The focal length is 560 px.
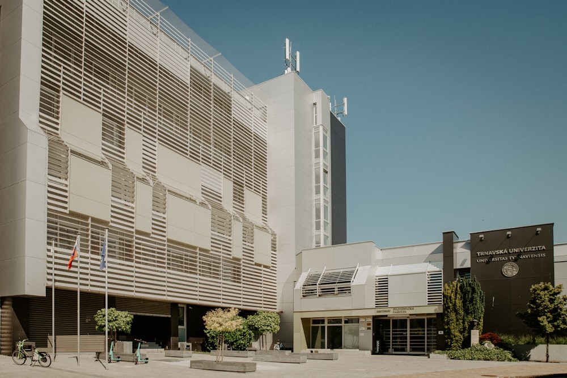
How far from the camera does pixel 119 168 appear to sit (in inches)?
1200

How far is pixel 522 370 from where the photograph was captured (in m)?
23.2

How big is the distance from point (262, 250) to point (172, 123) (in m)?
13.2

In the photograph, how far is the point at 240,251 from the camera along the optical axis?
134 feet

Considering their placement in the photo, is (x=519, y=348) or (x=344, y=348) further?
(x=344, y=348)

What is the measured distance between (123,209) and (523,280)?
80.9ft

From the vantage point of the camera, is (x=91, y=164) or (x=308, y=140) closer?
(x=91, y=164)

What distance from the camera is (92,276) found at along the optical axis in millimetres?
27547

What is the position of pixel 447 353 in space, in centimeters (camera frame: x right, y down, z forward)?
(981, 986, 3331)

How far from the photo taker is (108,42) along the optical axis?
31.4 meters

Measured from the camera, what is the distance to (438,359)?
3300 centimetres

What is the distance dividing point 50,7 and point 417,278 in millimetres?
27593

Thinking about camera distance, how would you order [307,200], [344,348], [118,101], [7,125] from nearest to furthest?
1. [7,125]
2. [118,101]
3. [344,348]
4. [307,200]

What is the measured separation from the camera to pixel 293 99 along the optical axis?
48469 millimetres

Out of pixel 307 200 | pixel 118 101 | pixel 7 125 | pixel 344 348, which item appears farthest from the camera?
pixel 307 200

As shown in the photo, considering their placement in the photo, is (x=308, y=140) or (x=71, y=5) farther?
(x=308, y=140)

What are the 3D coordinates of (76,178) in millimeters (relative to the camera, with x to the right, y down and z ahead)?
(-10233, -532, 27531)

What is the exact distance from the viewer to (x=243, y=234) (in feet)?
137

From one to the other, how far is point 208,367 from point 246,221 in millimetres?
20182

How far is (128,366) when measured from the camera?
23.5m

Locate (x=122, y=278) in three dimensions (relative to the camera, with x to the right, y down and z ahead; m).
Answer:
(-8.56, 4.75, 29.59)

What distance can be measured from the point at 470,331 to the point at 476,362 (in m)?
4.42

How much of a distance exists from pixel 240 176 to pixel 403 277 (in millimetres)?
14313
